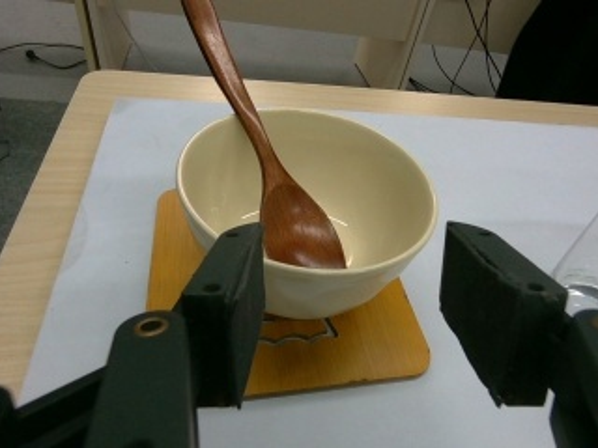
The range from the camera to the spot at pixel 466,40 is 1634 millimeters.
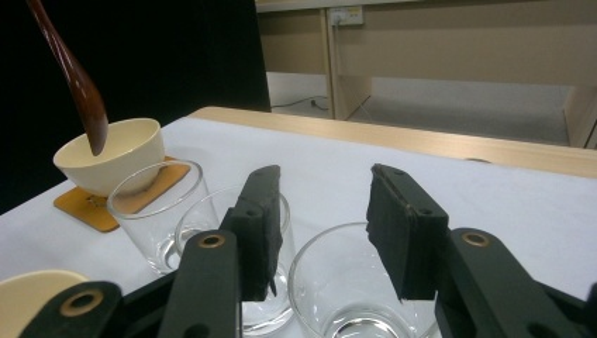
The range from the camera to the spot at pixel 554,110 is 1768 millimeters.
